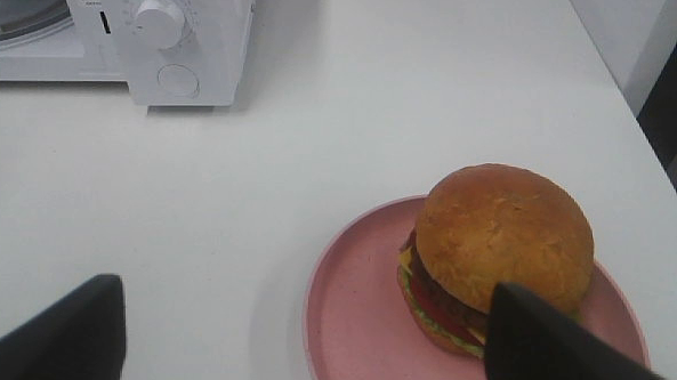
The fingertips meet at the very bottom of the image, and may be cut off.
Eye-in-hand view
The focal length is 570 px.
jaw tip to the burger at <501, 241> distance: 201 millimeters
the round pink plate at <357, 346> L/R of the gripper: right
